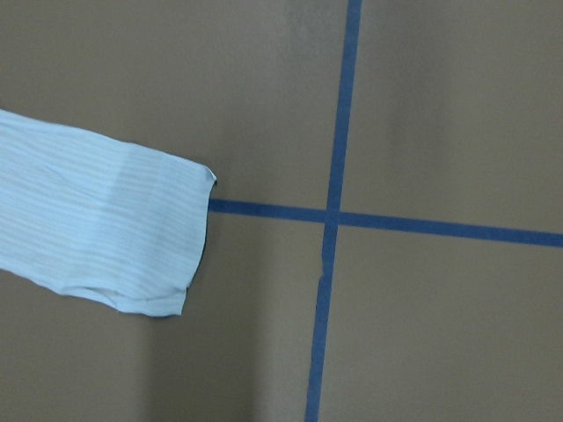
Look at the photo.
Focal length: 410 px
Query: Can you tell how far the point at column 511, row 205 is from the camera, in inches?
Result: 11.9
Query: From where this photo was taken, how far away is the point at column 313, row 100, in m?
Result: 0.306
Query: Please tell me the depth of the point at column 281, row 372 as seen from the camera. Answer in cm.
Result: 31.0
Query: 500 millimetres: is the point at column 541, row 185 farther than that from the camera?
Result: nope
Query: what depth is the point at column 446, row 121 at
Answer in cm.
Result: 30.2
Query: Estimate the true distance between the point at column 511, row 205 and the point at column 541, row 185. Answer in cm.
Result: 2.6
